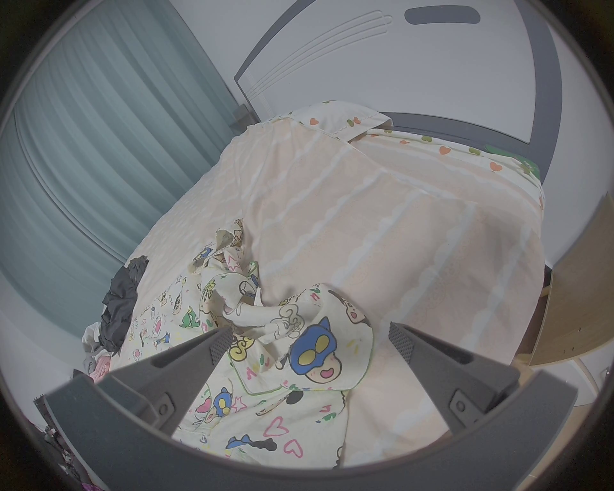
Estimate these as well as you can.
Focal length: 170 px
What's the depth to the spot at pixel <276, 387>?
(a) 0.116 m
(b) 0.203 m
a
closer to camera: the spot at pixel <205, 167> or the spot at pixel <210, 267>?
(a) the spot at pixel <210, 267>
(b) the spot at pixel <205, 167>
a
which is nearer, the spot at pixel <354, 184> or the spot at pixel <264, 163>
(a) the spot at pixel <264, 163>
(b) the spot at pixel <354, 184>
b
